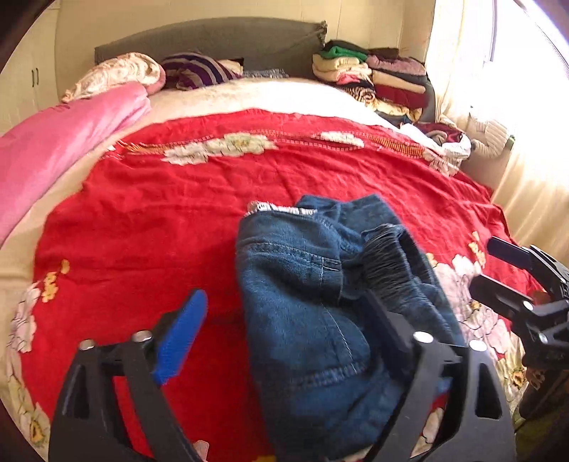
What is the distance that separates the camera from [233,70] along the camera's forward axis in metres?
1.257

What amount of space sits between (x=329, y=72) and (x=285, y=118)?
4.175 ft

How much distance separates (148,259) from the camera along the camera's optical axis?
0.597ft

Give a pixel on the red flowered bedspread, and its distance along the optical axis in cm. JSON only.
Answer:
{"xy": [160, 213], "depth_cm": 21.8}

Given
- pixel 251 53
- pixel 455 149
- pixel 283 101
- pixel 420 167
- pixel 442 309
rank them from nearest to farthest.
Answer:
pixel 442 309 → pixel 420 167 → pixel 283 101 → pixel 455 149 → pixel 251 53

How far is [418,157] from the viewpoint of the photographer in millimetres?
427

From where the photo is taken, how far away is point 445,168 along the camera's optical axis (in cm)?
40.3

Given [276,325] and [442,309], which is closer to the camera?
[276,325]

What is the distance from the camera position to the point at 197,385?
120 mm

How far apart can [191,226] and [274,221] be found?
9.9 centimetres

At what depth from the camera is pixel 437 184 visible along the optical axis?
1.102ft

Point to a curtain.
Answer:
[497, 89]

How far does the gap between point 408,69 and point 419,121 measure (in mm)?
459

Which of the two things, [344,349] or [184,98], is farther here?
[184,98]

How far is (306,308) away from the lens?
129 millimetres

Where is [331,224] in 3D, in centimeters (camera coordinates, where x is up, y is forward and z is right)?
(0.9, 18.3, 4.2)

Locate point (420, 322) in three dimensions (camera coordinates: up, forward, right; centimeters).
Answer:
(-5.3, 10.6, 8.3)

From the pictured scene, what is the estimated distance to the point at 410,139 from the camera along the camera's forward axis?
1.827ft

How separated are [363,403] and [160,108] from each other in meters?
1.013
